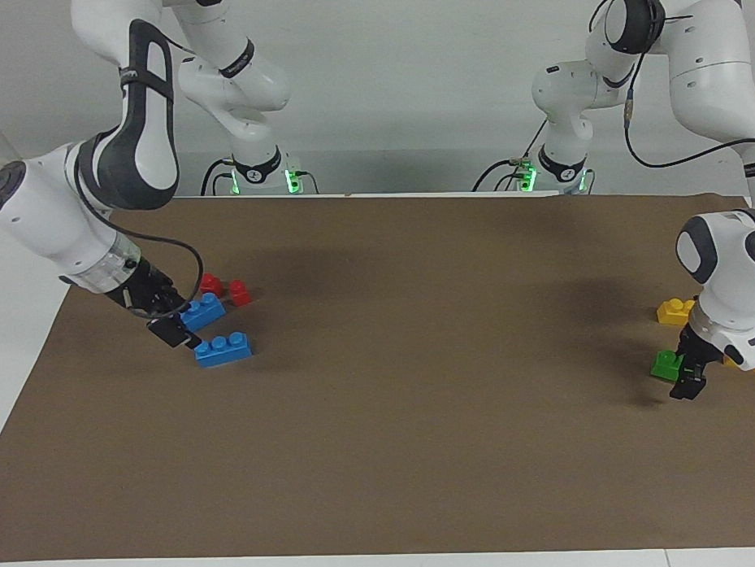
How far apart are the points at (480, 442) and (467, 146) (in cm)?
132.4
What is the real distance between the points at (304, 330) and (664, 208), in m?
0.91
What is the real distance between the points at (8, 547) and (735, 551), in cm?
114.2
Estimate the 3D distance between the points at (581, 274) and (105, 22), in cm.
95.0
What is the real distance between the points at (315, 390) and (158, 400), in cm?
28.9
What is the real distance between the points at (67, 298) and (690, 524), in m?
1.25
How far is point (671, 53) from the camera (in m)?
0.78
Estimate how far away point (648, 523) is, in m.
0.81
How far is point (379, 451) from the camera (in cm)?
87.8
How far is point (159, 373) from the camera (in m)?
0.95
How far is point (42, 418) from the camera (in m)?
0.90
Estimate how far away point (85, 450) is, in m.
0.87
